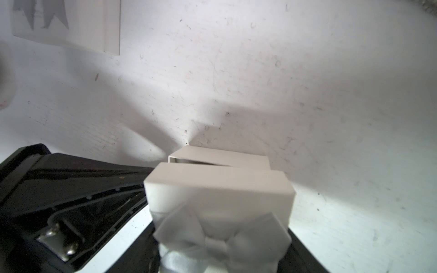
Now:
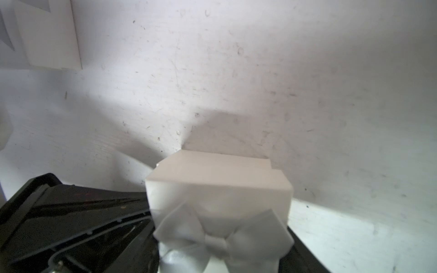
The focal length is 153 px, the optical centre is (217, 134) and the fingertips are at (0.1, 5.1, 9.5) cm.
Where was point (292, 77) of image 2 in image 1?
[321, 93]
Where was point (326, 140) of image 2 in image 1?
[342, 152]
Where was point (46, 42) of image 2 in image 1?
[95, 25]
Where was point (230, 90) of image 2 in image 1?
[262, 96]
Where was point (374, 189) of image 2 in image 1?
[378, 199]
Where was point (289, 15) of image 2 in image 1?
[326, 40]
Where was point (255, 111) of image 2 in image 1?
[283, 118]
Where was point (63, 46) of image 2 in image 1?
[108, 31]
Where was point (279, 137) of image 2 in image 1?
[301, 144]
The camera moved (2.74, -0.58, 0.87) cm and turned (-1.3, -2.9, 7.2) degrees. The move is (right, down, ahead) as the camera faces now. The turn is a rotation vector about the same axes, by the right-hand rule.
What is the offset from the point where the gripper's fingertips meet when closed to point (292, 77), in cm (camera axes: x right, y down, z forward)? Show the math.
Match in image 1: (321, 93)
Lens distortion: small
With the camera's turn undone = (321, 93) rotated by (1.3, 2.9, -7.2) degrees = (327, 74)
Parallax in x = 327 - 292 = 35 px
Pixels from centre = 327 - 217 = 110 px
Depth = (focal length * move right - pixels from centre * move ahead) / parallax = (153 * 2.74 - 110 * 0.87) / 35 = (419.22 - 95.7) / 35 = 323.52 / 35 = 9.2 cm
Right of the camera ~ 4.6 cm
Down from the camera ~ -3.2 cm
Offset = (right, down, depth) - fingertips = (4.6, -3.2, 9.2) - (0.1, 5.1, 9.5) = (4.5, -8.3, -0.3) cm
Between the fingers? no
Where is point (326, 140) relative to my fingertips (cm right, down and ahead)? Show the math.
Match in image 1: (342, 152)
Lens distortion: small
With the camera's turn undone = (342, 152) rotated by (1.3, 2.9, -7.2) degrees = (356, 132)
Parallax in x = 356 - 326 = 30 px
Pixels from centre = 356 - 217 = 139 px
Depth = (focal length * move right - pixels from centre * move ahead) / parallax = (153 * 2.74 - 139 * 0.87) / 30 = (419.22 - 120.93) / 30 = 298.29 / 30 = 9.9 cm
Right of the camera = (x - centre x) * depth / focal length = (326 - 217) * 9.9 / 153 = 7.1 cm
Down from the camera = (y - centre y) * depth / focal length = (140 - 134) * 9.9 / 153 = 0.4 cm
Offset = (right, down, depth) - fingertips = (7.1, 0.4, 9.9) - (0.1, 5.1, 9.5) = (7.0, -4.7, 0.4) cm
Between the fingers? no
